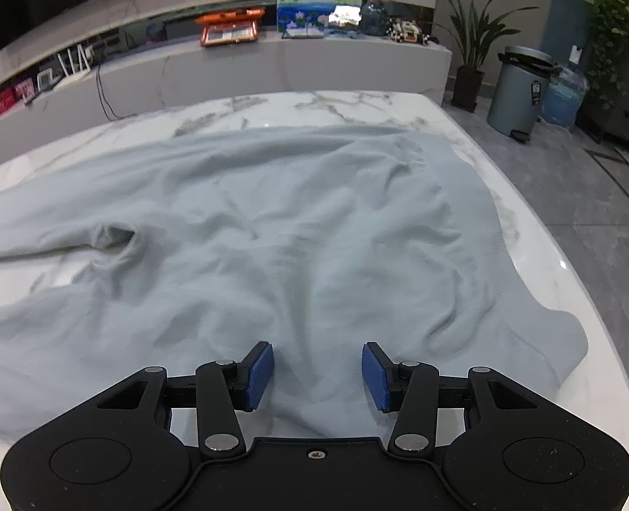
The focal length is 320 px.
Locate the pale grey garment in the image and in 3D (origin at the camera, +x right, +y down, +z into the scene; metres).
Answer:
(276,241), at (-0.024, -0.009, 0.209)

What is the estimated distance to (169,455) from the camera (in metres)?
0.048

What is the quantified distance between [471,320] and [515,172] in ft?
3.978

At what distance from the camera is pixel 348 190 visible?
0.253 metres

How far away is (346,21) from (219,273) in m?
1.476

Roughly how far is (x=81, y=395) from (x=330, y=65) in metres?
1.460

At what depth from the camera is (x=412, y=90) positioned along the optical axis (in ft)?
4.505

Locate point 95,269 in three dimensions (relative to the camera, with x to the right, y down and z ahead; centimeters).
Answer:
(-15.4, 0.8, 19.0)

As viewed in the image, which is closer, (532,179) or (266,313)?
(266,313)

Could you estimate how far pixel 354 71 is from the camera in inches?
50.58

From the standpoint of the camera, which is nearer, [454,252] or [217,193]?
[454,252]

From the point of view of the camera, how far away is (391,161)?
27.0 centimetres

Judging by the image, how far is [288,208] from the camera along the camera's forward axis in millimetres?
239

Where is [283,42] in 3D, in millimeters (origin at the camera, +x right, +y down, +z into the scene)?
(-132, -899, 1150)

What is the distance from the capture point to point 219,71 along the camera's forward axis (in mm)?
1205

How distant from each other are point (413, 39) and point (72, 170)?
1494 millimetres

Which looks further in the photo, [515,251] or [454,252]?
[515,251]

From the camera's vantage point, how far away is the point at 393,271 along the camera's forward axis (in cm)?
19.6
